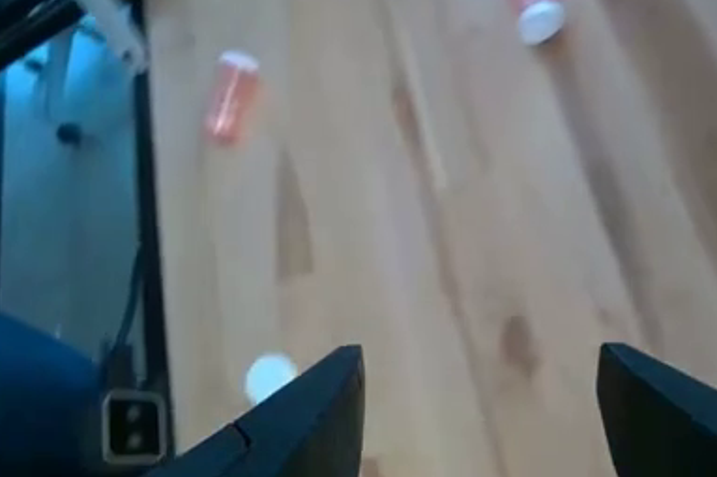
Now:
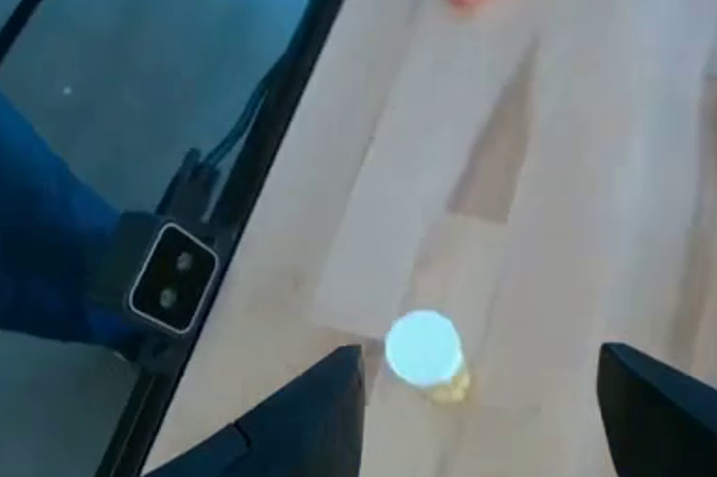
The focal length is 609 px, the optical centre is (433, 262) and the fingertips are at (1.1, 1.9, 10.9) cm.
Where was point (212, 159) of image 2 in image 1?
[121, 339]
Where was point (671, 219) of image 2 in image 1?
[409, 204]
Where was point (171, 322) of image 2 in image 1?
[146, 452]
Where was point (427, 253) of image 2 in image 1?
[280, 318]
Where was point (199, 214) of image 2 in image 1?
[132, 380]
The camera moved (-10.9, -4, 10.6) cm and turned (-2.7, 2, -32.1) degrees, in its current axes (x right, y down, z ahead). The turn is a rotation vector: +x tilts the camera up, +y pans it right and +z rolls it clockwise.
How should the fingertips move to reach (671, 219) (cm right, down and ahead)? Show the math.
In image 1: (409, 204)
Lens distortion: small
With the camera's turn undone = (409, 204) rotated by (2.7, -2, 32.1) degrees = (431, 167)
Parallax in x = 431 - 671 = -240 px
Pixels from centre = 431 - 433 = -2 px
Depth = (focal length * move right - pixels from centre * move ahead) / parallax = (609 * (-10.9) - (-2) * 10.6) / (-240) = (-6638.1 - (-21.2)) / (-240) = -6616.9 / (-240) = 27.6 cm
Right of the camera = (x - centre x) * depth / focal length = (671 - 433) * 27.6 / 609 = 10.8 cm
Down from the camera = (y - centre y) * depth / focal length = (219 - 262) * 27.6 / 609 = -1.9 cm
From the fingertips = (right, down, depth) - fingertips = (10.8, -1.9, 27.6) - (1.1, 1.9, 10.9) = (9.7, -3.8, 16.7) cm
Is that point where the fingertips would close? no
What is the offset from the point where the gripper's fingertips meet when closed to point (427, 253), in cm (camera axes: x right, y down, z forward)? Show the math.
In image 1: (280, 318)
Lens distortion: small
With the camera's turn undone = (280, 318) rotated by (2.7, -2, 32.1) degrees = (260, 195)
Parallax in x = 260 - 427 = -167 px
Pixels from centre = 260 - 433 = -173 px
Depth = (focal length * move right - pixels from centre * move ahead) / parallax = (609 * (-10.9) - (-173) * 10.6) / (-167) = (-6638.1 - (-1833.8)) / (-167) = -4804.3 / (-167) = 28.8 cm
Right of the camera = (x - centre x) * depth / focal length = (427 - 433) * 28.8 / 609 = -0.3 cm
Down from the camera = (y - centre y) * depth / focal length = (253 - 262) * 28.8 / 609 = -0.4 cm
From the fingertips = (right, down, depth) - fingertips = (-0.3, -0.4, 28.8) - (1.1, 1.9, 10.9) = (-1.4, -2.3, 17.9) cm
Is that point where the fingertips would close? no
